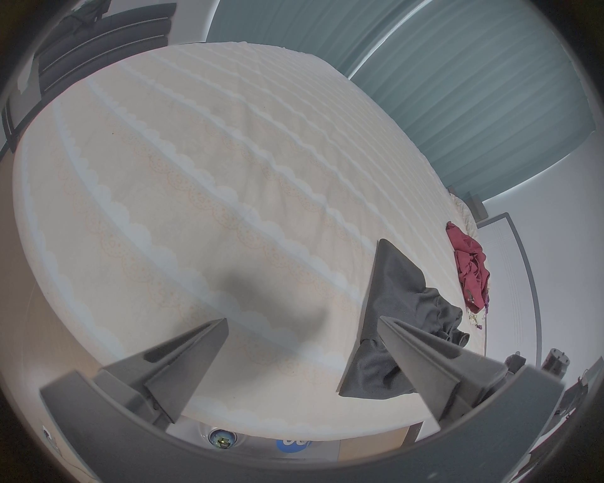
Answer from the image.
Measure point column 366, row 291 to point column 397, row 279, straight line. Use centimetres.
That's roughly 5.5 centimetres.
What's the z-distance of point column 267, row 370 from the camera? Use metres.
Approximately 0.103 metres.
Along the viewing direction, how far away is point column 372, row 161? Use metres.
About 0.332 metres from the camera.
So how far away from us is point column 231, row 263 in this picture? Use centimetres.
I'd say 12.1 centimetres.
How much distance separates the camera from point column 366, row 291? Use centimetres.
Close to 18.6 centimetres.
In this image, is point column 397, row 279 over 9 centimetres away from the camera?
yes
